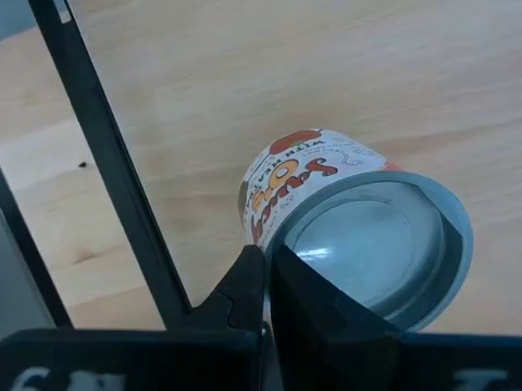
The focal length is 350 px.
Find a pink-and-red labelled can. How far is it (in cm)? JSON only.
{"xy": [371, 222], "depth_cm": 11.7}
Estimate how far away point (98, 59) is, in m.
0.187
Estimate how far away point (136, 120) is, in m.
0.193
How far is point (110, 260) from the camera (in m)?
0.370
